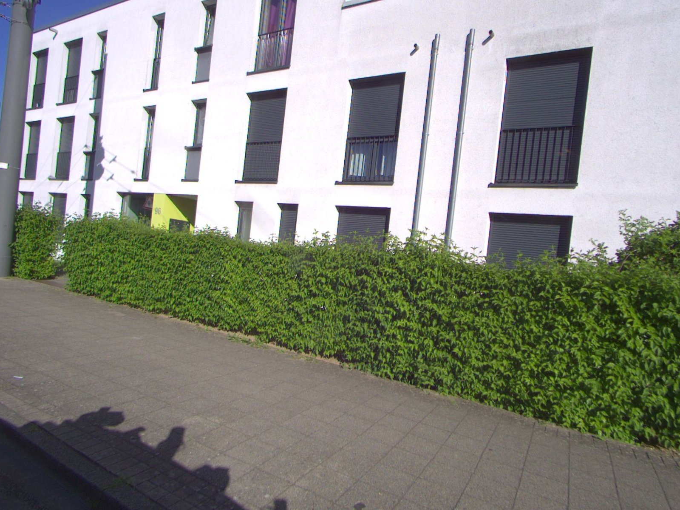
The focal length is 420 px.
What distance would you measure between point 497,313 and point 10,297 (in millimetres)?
8301

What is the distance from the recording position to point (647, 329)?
3.67 metres

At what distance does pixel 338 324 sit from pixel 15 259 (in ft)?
30.4

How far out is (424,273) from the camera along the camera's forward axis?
4.57m

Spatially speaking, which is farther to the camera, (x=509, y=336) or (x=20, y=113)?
(x=20, y=113)

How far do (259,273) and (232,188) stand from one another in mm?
5964

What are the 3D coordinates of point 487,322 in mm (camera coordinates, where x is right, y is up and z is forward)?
(1569, -689, 4412)

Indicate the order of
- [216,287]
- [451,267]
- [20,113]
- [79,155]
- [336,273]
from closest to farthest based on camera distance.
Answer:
1. [451,267]
2. [336,273]
3. [216,287]
4. [20,113]
5. [79,155]

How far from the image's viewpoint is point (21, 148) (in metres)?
10.2

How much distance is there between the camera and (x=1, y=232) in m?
9.97

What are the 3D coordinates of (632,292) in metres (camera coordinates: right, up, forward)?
(2.66, -0.33, 3.74)

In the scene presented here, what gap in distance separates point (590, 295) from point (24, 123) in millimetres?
12212

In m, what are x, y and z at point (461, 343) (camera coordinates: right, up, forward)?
(1.33, -0.93, 4.53)

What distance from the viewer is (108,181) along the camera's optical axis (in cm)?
1476

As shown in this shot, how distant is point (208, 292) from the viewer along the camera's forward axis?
680 centimetres

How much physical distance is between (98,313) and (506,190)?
753 cm

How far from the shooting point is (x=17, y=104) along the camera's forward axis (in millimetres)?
10022

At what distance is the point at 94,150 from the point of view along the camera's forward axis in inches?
621

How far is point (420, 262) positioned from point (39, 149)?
18.6 metres

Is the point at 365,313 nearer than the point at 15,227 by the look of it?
Yes

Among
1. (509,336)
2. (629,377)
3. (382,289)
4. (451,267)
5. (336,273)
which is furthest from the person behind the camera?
(336,273)

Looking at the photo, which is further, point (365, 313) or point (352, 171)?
point (352, 171)

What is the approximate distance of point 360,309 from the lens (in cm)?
529
